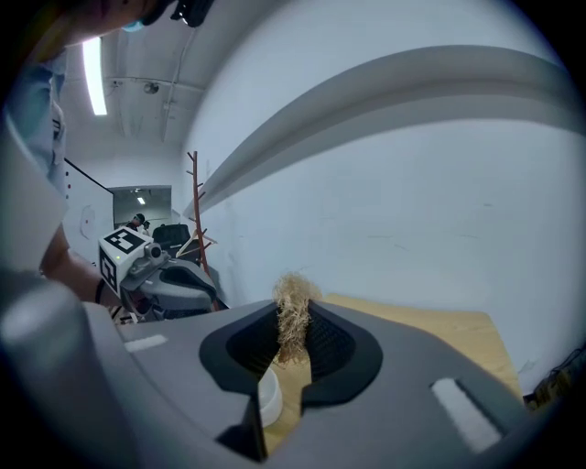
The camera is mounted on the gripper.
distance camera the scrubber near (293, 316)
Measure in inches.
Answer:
Around 3.6in.
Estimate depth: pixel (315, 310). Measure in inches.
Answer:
Around 3.4in.
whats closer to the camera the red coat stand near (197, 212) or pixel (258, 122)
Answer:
Pixel (258, 122).
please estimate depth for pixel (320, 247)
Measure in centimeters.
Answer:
Around 56.7cm.
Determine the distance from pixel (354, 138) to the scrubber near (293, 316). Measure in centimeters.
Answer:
Around 55.1cm.
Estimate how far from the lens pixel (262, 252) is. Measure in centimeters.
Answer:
Around 83.9cm.
